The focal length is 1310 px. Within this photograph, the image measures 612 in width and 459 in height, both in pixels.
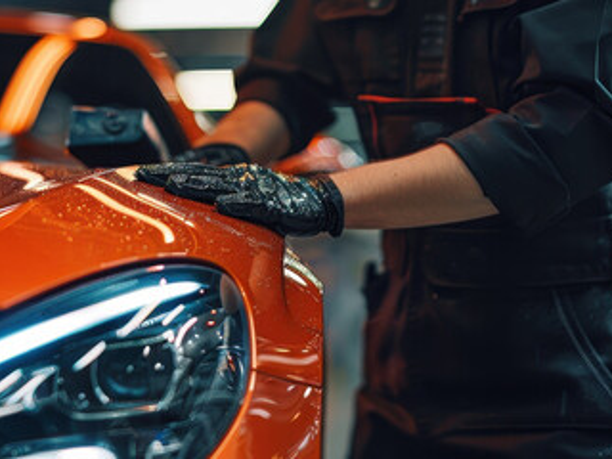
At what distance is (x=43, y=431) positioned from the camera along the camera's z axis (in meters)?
0.99

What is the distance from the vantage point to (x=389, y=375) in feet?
5.95

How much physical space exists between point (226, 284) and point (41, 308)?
0.17 metres

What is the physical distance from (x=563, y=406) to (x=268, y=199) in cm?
57

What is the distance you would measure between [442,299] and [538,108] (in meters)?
0.36

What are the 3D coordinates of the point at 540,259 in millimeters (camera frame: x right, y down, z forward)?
(294, 37, 1652)

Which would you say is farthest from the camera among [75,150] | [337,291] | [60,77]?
[337,291]

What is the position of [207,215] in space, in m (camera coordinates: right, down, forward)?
(-0.09, -0.01, 1.20)

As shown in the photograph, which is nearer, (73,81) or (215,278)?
(215,278)

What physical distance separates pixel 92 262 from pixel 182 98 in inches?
66.7

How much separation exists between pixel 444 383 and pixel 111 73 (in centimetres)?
113

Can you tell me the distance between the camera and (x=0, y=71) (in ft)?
7.83

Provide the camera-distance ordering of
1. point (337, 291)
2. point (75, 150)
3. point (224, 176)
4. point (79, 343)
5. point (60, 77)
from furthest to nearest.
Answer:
point (337, 291) > point (60, 77) > point (75, 150) > point (224, 176) > point (79, 343)

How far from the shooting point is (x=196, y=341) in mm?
1055

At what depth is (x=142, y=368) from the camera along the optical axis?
1.03 metres

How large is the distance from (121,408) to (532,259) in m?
0.78

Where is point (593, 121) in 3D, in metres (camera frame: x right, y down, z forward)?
(0.32, -0.12, 1.48)

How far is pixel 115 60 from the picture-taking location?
258 centimetres

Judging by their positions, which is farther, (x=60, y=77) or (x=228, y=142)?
(x=60, y=77)

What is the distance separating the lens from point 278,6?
80.2 inches

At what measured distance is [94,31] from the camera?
8.49ft

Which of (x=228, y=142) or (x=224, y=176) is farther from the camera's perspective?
(x=228, y=142)

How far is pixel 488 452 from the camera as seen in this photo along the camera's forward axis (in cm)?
167
